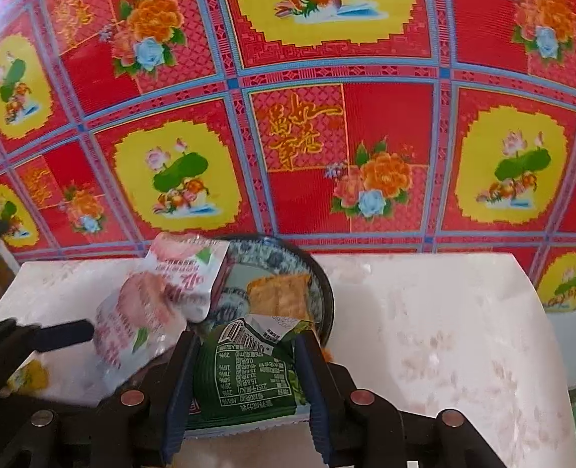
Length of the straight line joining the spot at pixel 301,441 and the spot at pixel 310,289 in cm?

11

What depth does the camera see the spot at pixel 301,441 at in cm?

15

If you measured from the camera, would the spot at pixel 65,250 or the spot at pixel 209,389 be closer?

spot at pixel 209,389

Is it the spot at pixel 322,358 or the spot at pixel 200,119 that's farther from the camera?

spot at pixel 200,119

